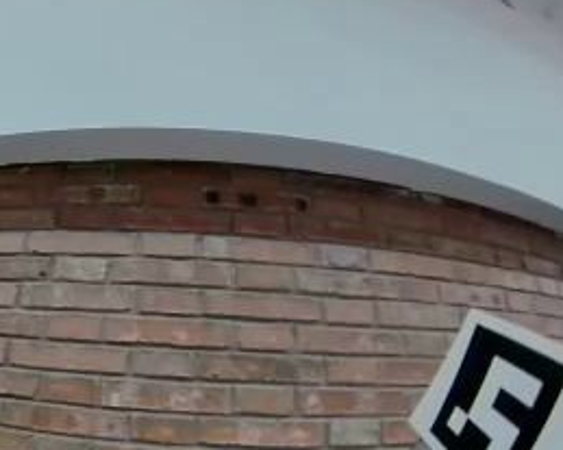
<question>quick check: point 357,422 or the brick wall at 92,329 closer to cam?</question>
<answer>The brick wall at 92,329.</answer>
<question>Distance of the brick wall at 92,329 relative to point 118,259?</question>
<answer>5.9 in.</answer>
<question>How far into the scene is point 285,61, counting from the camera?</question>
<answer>30.9 in.</answer>
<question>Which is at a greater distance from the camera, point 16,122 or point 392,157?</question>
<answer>Point 392,157.</answer>
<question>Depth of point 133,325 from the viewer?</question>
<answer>21.1 in.</answer>
